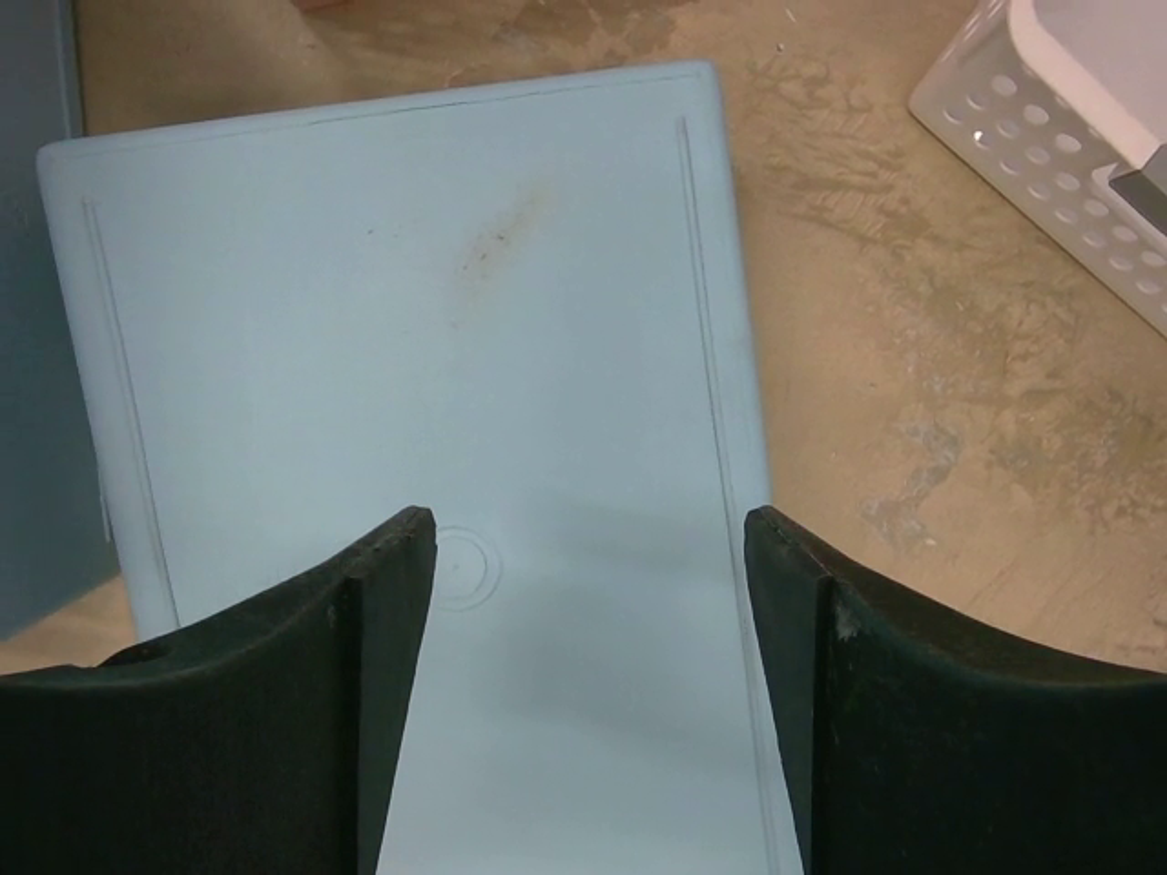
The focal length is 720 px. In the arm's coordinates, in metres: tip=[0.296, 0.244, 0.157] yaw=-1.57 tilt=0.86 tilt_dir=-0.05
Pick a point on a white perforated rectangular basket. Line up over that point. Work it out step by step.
White perforated rectangular basket: pixel (1047, 95)
Spot straight below the gripper: (581, 493)
Offset right in the image: about 0.148 m
Offset up in the image: about 0.122 m
Image right, in the arm's axes = (cos(yaw), sin(yaw)) = (cos(-1.57), sin(-1.57)) = (0.001, -1.000)
Image up, in the arm's axes = (-sin(yaw), cos(yaw)) = (1.000, 0.001)
Move = offset right * image right + offset up * image up = 0.148 * (0.001, -1.000) + 0.122 * (1.000, 0.001) = (0.122, -0.148) m
Target = tip + move = (0.296, 0.244) + (0.122, -0.148) = (0.418, 0.096) m
Distance to move = sqrt(0.122^2 + (-0.148)^2) = 0.192 m
Already lined up (within 0.02 m)? 0.192 >= 0.02, so no
